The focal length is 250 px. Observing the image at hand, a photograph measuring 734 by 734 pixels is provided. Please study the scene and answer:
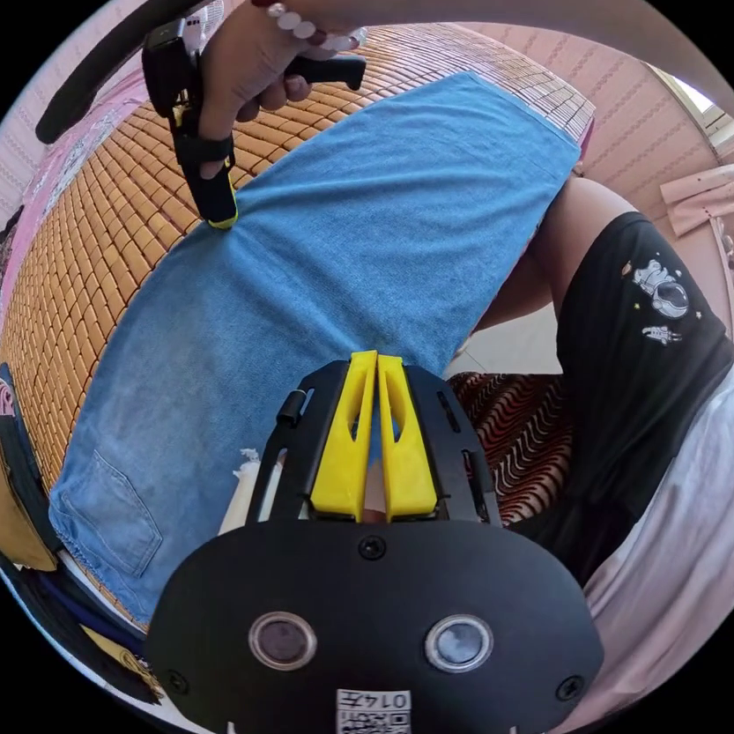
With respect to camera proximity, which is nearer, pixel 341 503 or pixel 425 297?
pixel 341 503

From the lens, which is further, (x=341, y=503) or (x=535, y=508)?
(x=535, y=508)

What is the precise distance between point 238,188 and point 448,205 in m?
0.24

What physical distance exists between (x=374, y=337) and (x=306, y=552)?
0.17 m

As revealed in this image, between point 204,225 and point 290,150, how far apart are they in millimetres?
138

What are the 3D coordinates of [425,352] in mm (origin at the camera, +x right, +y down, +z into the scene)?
(50, -13, 208)

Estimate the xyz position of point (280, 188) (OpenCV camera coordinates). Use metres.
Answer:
(-0.095, -0.187, 0.213)

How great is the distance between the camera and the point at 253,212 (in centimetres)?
21.1

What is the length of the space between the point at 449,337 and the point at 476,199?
16.7 centimetres

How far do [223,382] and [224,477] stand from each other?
86 mm

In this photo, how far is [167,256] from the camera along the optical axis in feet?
0.66

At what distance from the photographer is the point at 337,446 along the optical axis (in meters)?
0.08

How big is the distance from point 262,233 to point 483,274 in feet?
0.73

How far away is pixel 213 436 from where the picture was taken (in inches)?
7.78

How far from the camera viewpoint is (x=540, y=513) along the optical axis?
0.728 feet

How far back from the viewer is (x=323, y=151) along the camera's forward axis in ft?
0.71

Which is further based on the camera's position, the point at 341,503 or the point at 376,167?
the point at 376,167

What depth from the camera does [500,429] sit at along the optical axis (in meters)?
0.39

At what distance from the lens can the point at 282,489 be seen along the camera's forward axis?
0.212ft

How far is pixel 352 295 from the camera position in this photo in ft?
0.69

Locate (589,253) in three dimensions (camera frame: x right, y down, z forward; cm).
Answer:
(28.4, -14.2, 21.5)
